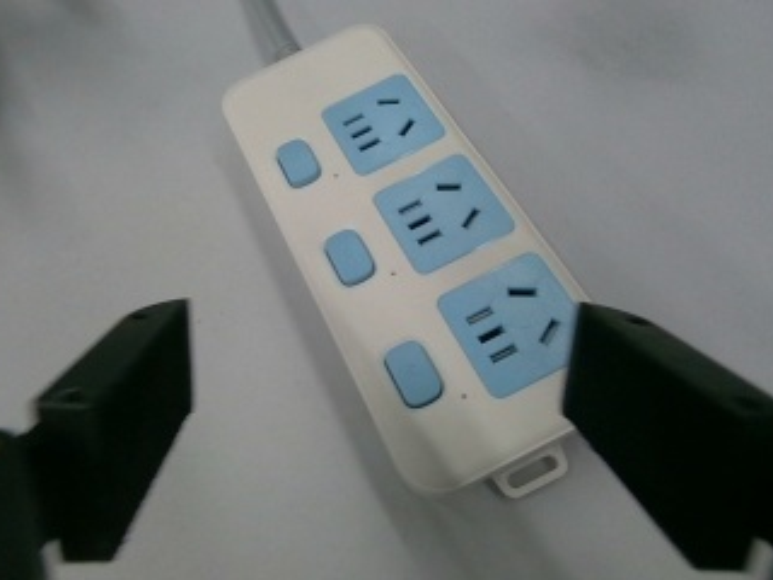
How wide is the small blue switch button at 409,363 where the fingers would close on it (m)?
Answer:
0.011
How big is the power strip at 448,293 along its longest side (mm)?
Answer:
173
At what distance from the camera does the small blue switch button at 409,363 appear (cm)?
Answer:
14.9
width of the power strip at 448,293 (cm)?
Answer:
6.8
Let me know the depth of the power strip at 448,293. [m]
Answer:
0.155
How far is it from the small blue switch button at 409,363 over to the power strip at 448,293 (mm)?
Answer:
24
